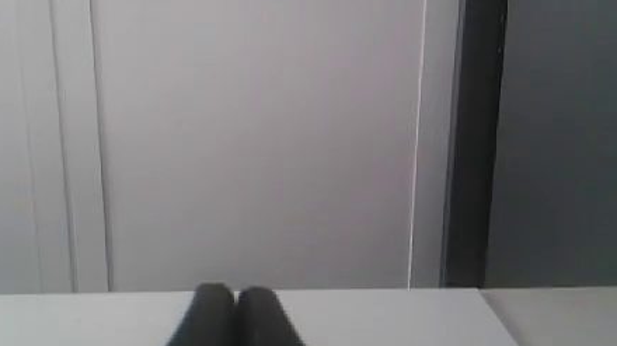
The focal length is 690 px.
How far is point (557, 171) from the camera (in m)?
0.863
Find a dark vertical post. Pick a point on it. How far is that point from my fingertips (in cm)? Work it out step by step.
Where the fingertips would meet: pixel (245, 342), depth: about 12.0 cm
Dark vertical post: pixel (478, 53), depth: about 94.1 cm
Forward = object depth - fingertip depth = 94.1 - 12.0 = 82.1 cm
Right of the fingertips: about 32.6 cm
Down from the fingertips: about -16.1 cm
Total distance = sqrt(forward^2 + right^2 + down^2) = sqrt(82.1^2 + 32.6^2 + (-16.1)^2) = 89.8 cm
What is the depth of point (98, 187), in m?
1.028
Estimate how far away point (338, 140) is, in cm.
100.5
